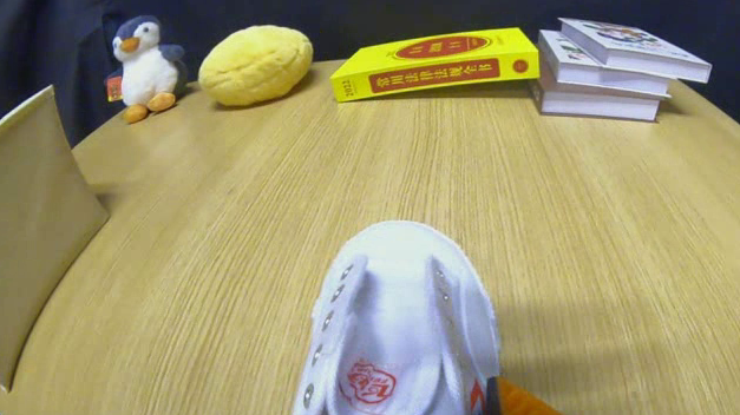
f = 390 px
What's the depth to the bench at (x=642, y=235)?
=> 236 mm
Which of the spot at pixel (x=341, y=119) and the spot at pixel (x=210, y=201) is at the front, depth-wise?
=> the spot at pixel (x=210, y=201)
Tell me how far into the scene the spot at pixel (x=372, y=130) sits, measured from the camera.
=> 414 mm
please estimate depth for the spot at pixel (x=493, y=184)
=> 311 mm
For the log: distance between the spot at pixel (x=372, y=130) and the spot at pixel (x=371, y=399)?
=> 344 mm
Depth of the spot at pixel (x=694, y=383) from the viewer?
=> 137 mm
